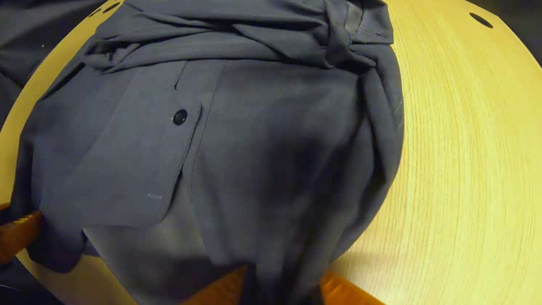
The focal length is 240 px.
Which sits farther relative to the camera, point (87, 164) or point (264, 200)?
point (87, 164)

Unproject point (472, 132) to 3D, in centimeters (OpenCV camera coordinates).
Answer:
(18.1, -2.5, 15.4)

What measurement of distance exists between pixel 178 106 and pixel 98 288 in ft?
0.695

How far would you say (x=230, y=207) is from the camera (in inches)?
5.74

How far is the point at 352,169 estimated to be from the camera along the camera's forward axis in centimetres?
14.2

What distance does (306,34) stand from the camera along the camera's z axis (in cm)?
18.4

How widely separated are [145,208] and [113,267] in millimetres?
63

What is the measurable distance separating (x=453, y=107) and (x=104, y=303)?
15.37 inches

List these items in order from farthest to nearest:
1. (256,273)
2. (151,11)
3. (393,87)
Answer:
(151,11) > (393,87) > (256,273)

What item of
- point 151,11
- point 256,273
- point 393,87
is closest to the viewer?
point 256,273

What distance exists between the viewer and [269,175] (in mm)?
151

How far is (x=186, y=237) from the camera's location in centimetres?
13.9

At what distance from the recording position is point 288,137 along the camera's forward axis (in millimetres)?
160

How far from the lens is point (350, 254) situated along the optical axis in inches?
5.09

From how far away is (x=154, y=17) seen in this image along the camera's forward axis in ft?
0.713

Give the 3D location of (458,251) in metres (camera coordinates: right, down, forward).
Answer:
(0.139, 0.078, 0.116)

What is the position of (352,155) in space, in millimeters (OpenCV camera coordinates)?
(53, 2, 147)

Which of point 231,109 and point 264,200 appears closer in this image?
point 264,200

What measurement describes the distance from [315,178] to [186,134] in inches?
4.00

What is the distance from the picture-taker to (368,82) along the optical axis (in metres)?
0.169

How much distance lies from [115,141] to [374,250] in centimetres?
22.8

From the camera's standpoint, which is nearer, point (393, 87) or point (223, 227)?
point (223, 227)

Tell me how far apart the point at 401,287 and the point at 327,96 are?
165 mm
